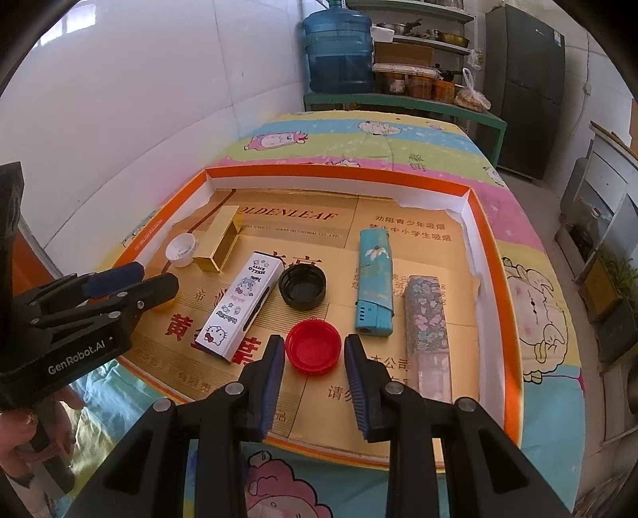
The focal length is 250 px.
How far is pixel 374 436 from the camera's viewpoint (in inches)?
2.49

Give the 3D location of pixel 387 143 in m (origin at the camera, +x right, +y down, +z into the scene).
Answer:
(0.119, -0.228, 0.352)

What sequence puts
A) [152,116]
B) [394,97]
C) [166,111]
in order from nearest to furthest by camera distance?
[152,116], [166,111], [394,97]

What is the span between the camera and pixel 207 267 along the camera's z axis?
178 millimetres

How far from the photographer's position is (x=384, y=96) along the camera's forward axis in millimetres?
693

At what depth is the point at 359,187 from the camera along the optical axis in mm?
231

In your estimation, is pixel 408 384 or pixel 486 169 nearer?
pixel 408 384

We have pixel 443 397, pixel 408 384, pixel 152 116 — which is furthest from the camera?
pixel 152 116

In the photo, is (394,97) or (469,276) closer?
(469,276)

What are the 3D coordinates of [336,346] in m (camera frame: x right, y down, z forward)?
(0.011, 0.037, 0.130)

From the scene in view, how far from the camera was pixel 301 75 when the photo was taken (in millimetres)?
696

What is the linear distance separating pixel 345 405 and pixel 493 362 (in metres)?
0.093

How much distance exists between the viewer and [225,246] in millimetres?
188

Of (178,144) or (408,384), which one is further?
(178,144)

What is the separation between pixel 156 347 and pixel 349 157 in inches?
12.57

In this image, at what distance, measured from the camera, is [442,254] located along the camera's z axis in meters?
0.177

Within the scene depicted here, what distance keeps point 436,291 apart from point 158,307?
204 millimetres

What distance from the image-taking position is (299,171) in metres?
0.235

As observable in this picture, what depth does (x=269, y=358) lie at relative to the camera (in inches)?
3.76

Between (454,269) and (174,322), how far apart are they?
0.711ft

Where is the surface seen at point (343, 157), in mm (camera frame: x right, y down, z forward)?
(38, -171, 312)

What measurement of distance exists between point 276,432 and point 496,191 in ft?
1.181

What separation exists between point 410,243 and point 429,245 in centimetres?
1.7
